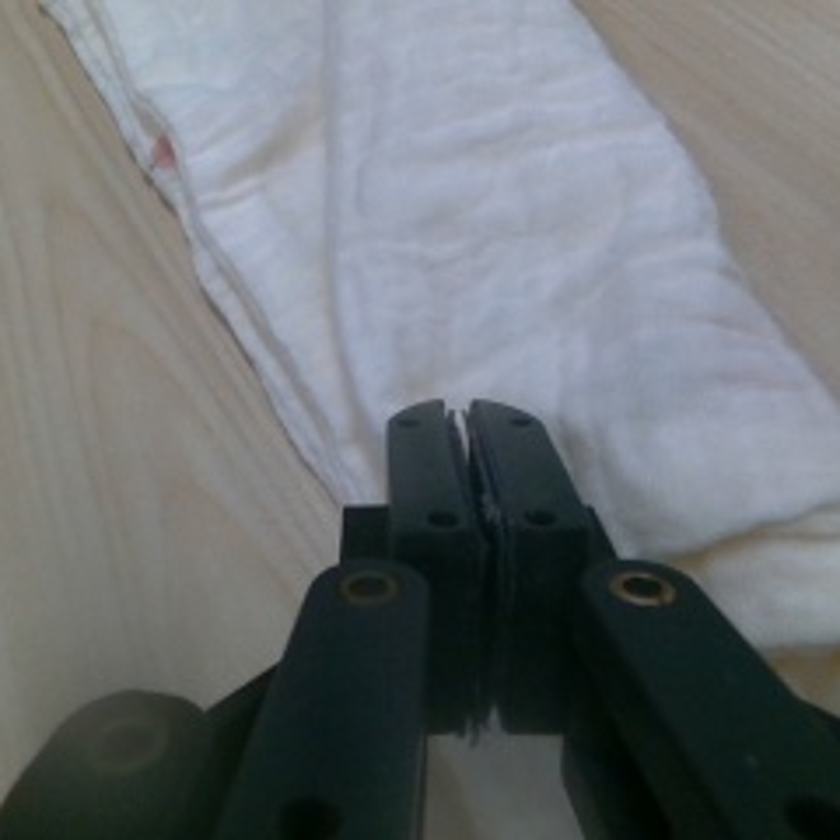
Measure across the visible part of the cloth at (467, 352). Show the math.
Real size: about 7.6 cm
Edge pixels: (307, 455), (708, 199)
Apparent size = sqrt((708 - 307)^2 + (455 - 199)^2) = 476 px
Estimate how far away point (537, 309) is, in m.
0.114
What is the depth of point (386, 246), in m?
0.130
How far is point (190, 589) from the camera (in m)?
0.122
